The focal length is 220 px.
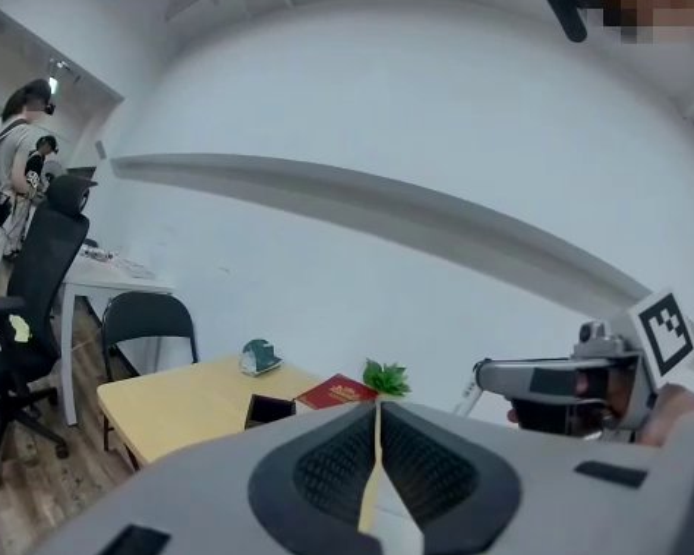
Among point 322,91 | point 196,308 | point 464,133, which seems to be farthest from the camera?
point 196,308

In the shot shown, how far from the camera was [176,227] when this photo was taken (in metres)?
1.191

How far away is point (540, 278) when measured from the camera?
652 millimetres

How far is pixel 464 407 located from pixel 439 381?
0.649 metres

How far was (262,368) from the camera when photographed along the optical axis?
0.685 m

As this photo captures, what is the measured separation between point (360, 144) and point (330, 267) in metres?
0.477

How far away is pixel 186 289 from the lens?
1.091 m

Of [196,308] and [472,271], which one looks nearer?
[472,271]

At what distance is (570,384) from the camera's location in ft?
0.329

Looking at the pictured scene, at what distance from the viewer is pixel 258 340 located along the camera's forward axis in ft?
2.476

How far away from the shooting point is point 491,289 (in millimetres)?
703

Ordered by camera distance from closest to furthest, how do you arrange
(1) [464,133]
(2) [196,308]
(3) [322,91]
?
(1) [464,133] → (3) [322,91] → (2) [196,308]

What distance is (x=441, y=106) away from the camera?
680 mm

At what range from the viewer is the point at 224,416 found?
0.446 meters

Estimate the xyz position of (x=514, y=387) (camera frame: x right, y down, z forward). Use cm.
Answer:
(13.0, 8.6, 13.1)

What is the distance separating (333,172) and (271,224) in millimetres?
373

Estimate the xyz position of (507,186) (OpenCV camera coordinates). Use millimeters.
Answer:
(508, -306, 581)

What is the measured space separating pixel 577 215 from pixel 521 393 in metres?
0.790

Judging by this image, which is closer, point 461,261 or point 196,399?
point 196,399

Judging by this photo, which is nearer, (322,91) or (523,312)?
(523,312)

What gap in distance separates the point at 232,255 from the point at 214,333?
38.4 cm

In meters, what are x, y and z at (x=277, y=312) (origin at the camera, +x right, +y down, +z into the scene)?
(-0.294, 0.145, 0.915)

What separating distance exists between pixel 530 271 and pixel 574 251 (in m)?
0.179
